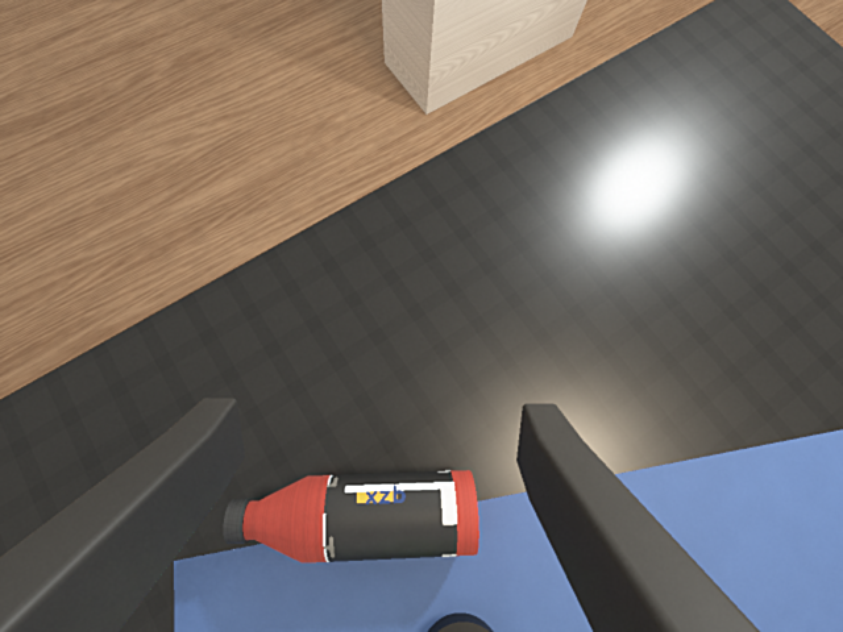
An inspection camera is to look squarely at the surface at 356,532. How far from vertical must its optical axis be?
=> 14°.
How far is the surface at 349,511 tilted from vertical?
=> 77°.
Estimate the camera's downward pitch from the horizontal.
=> 73°.
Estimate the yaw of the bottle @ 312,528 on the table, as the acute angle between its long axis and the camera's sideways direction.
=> 2°.
